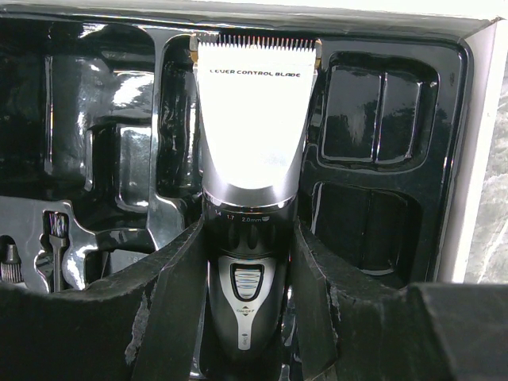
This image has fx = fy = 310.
the clipper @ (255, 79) lateral offset from jaws (meters) ... right by 0.003
the clipper forward separation from fingertips along the tool axis (meters) ... 0.015
